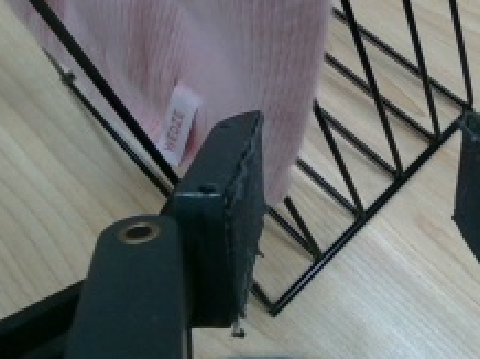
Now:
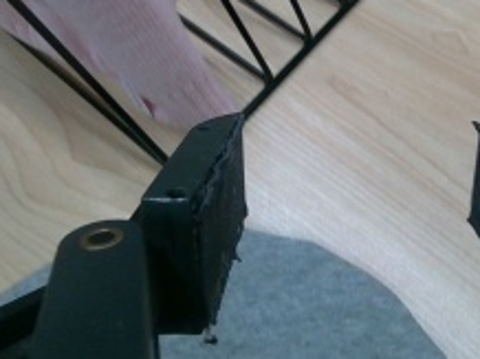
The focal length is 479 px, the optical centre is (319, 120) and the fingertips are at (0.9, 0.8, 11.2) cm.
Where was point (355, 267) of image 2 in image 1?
out of view
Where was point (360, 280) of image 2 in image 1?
out of view
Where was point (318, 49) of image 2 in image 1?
[407, 186]
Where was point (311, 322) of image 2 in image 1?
out of view
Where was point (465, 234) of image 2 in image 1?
out of view
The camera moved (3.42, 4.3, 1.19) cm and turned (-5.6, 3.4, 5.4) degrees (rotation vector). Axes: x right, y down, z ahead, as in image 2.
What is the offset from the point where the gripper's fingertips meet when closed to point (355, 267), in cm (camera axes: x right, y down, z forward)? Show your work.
Same point in image 1: out of view, so can't triangulate
Depth ≈ 19.8 cm
Right of the camera = (x - centre x) × depth / focal length = (355 - 319) × 19.8 / 479 = 1.5 cm
Down from the camera = (y - centre y) × depth / focal length = (267 - 120) × 19.8 / 479 = 6.1 cm
From the fingertips = (right, down, depth) - fingertips = (1.5, 6.1, 19.8) - (0.9, 0.8, 11.2) = (0.6, 5.3, 8.6) cm
Would the fingertips close on that exact spot? no
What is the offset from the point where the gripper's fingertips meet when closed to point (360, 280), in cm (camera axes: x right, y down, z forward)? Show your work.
Same point in image 1: out of view, so can't triangulate
Depth ≈ 19.6 cm
Right of the camera = (x - centre x) × depth / focal length = (360 - 319) × 19.6 / 479 = 1.7 cm
Down from the camera = (y - centre y) × depth / focal length = (280 - 120) × 19.6 / 479 = 6.5 cm
From the fingertips = (right, down, depth) - fingertips = (1.7, 6.5, 19.6) - (0.9, 0.8, 11.2) = (0.8, 5.7, 8.4) cm
Would the fingertips close on that exact spot? no
